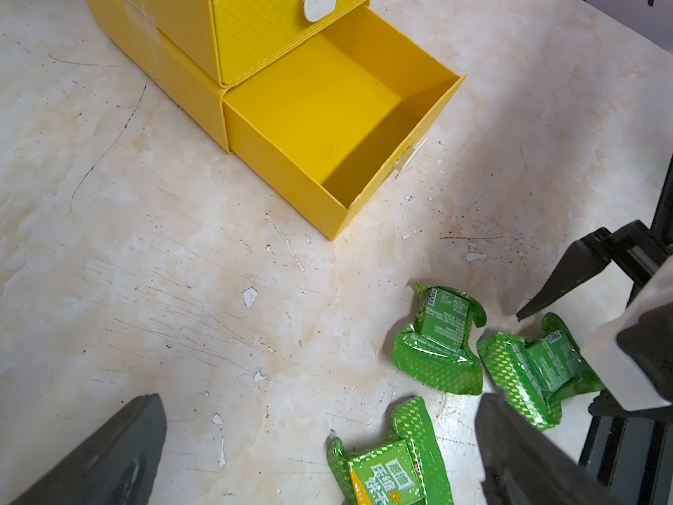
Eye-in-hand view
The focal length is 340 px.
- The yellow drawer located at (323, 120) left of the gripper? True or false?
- False
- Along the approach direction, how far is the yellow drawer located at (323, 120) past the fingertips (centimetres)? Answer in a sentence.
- For the fingertips to be even with the yellow drawer located at (323, 120), the arm must advance 29.1 centimetres.
